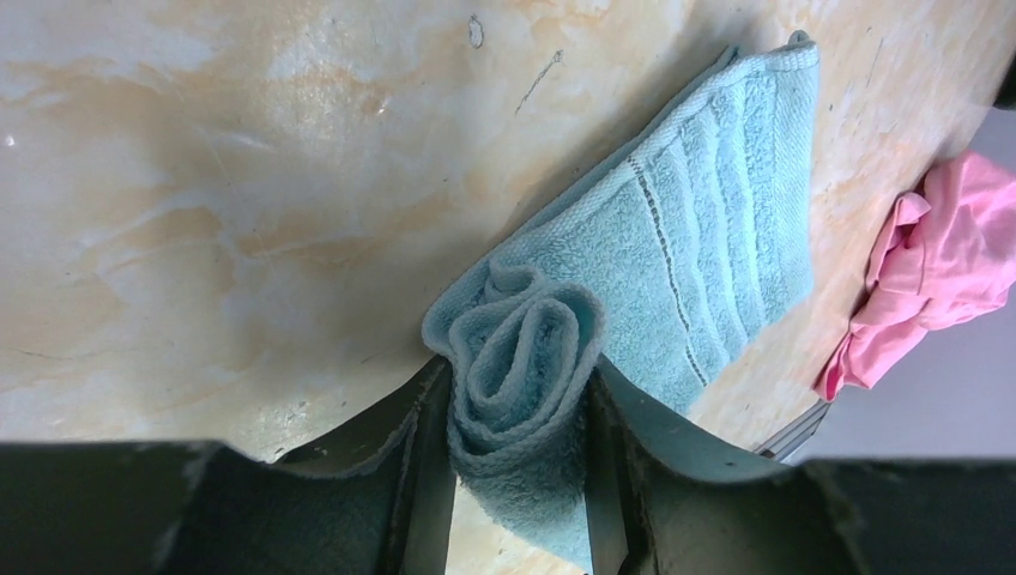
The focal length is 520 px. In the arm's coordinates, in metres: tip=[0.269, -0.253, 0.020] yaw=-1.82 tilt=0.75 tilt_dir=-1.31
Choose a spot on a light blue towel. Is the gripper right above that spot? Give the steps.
Light blue towel: pixel (665, 248)
Where the gripper would land: (487, 332)
Error right in the picture ≈ 0.067 m
Error up in the picture ≈ 0.013 m
Picture right, in the arm's axes = (cos(yaw), sin(yaw)) = (cos(-1.82), sin(-1.82)) = (-0.247, -0.969)
Picture up, in the arm's axes = (-sin(yaw), cos(yaw)) = (0.969, -0.247)
Move = error right × picture right + error up × picture up = 0.067 × (-0.247, -0.969) + 0.013 × (0.969, -0.247) = (-0.004, -0.068) m
Goal = tip + move = (0.269, -0.253) + (-0.004, -0.068) = (0.265, -0.321) m
Distance to move = √((-0.004)² + (-0.068)²) = 0.068 m
Lined up (within 0.02 m)? 0.068 ≥ 0.02, so no
